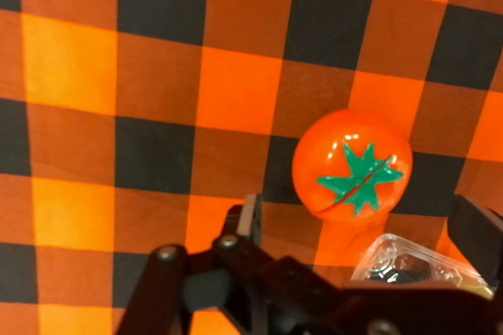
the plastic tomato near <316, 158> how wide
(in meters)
0.056 meters
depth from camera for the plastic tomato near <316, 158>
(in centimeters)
15.6 centimeters
